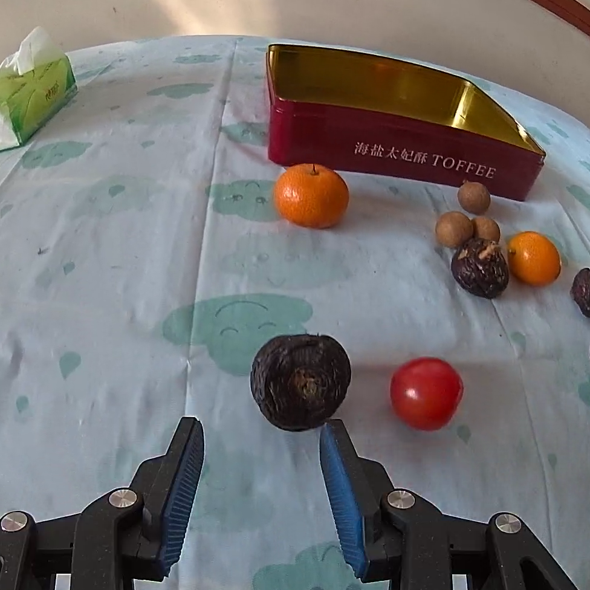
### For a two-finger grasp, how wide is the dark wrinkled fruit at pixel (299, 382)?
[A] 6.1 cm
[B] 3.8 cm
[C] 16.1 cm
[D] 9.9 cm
[B]

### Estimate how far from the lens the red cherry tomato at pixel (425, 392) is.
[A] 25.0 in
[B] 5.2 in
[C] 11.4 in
[B]

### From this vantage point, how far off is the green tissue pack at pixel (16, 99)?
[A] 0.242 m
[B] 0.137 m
[A]

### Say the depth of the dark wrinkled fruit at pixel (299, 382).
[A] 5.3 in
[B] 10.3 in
[A]

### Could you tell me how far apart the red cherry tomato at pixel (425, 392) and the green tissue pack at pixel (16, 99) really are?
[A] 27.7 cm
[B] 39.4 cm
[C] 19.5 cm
[B]

